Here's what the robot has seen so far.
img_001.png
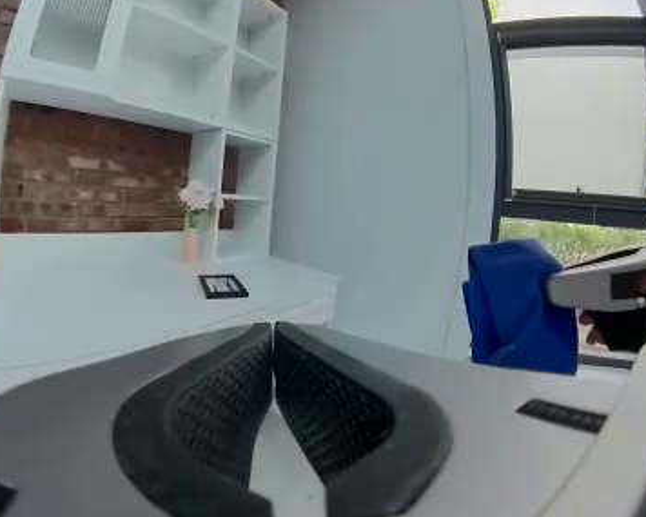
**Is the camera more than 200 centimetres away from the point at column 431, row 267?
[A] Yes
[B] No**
[B] No

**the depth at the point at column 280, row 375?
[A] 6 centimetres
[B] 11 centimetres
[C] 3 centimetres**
[B] 11 centimetres

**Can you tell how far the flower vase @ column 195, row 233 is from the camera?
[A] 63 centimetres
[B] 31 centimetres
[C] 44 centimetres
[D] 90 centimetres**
[D] 90 centimetres

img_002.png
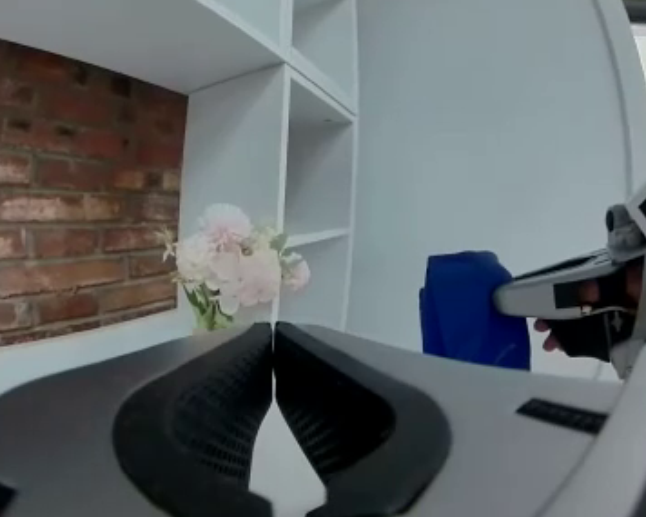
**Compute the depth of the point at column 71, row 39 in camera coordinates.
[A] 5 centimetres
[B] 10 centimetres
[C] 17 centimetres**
[C] 17 centimetres

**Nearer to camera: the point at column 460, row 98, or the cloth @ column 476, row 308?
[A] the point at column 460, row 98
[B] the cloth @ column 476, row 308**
[B] the cloth @ column 476, row 308

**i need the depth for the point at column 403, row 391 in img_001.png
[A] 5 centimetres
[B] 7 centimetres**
[B] 7 centimetres

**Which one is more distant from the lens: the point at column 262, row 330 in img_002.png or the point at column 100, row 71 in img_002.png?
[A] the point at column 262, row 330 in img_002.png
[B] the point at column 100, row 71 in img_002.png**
[B] the point at column 100, row 71 in img_002.png

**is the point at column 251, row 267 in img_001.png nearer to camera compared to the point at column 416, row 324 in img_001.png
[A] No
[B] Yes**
[B] Yes

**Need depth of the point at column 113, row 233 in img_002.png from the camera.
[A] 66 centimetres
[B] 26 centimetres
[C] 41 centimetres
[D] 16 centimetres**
[C] 41 centimetres

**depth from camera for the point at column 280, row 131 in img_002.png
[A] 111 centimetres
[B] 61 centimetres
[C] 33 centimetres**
[C] 33 centimetres

